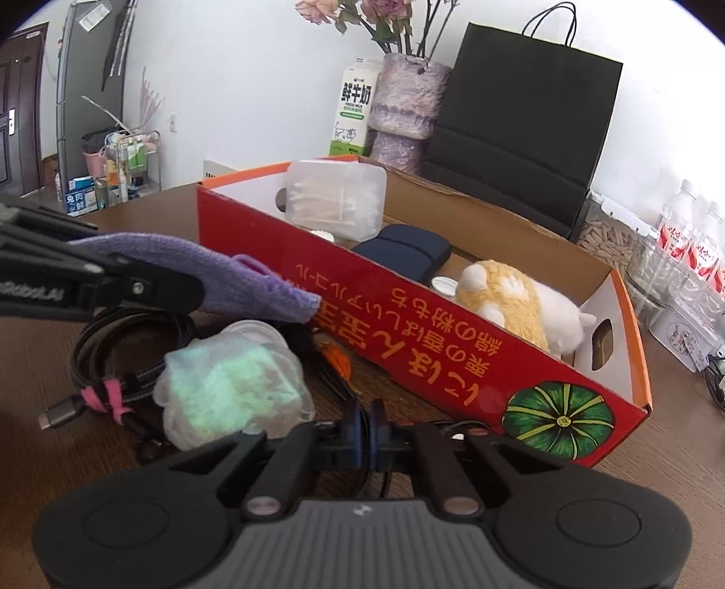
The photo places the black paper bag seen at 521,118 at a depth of 37 centimeters.
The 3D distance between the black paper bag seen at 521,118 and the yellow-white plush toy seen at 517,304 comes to 35 centimeters.
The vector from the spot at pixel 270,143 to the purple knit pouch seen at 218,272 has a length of 90 centimeters.
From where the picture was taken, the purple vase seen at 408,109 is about 47 centimeters away.
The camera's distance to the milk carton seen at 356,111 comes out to 55 centimeters.
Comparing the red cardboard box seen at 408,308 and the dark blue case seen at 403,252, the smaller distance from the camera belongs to the red cardboard box.
